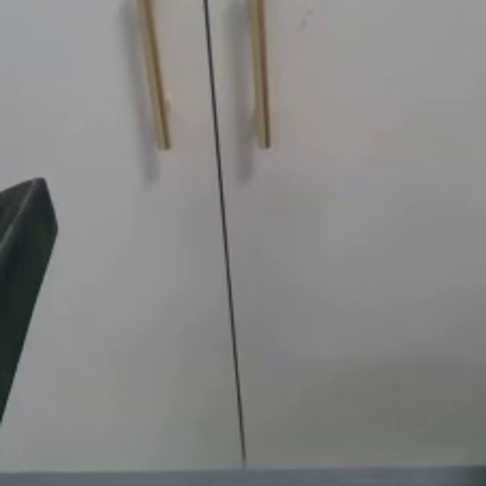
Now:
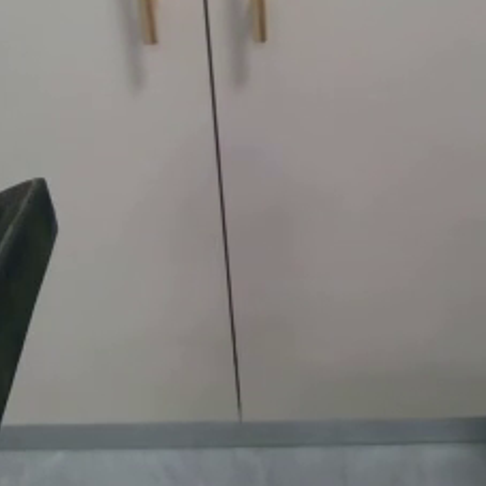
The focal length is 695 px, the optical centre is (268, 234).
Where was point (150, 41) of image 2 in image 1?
[164, 141]
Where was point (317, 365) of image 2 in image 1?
[317, 419]
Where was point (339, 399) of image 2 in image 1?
[337, 448]
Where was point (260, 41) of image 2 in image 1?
[265, 147]
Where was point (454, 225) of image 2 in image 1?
[445, 298]
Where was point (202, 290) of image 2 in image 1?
[209, 354]
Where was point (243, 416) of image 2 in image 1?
[245, 463]
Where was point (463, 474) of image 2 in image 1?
out of view
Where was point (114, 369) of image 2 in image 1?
[127, 422]
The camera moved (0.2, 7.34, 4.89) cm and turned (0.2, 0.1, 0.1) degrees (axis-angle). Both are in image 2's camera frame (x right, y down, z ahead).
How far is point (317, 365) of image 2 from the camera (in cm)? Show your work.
Match in image 1: (317, 419)
Lens distortion: small
With the camera's turn undone = (317, 419) rotated by (-0.2, -0.1, -0.1) degrees = (316, 421)
Shift in y = 421 - 365 = 56 px
Pixels from centre = 421 - 234 = 187 px
Depth = (focal length × move down - pixels from centre × move ahead) / shift = (695 × 7.34 - 187 × 4.89) / 56 = (5101.3 - 914.43) / 56 = 4186.87 / 56 = 74.8 cm
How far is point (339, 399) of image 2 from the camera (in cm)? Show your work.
Match in image 1: (337, 448)
Lens distortion: small
With the camera's turn undone = (337, 448) rotated by (-0.2, -0.1, -0.1) degrees = (336, 451)
Shift in y = 451 - 399 = 52 px
Pixels from centre = 451 - 234 = 217 px
Depth = (focal length × move down - pixels from centre × move ahead) / shift = (695 × 7.34 - 217 × 4.89) / 52 = (5101.3 - 1061.13) / 52 = 4040.17 / 52 = 77.7 cm
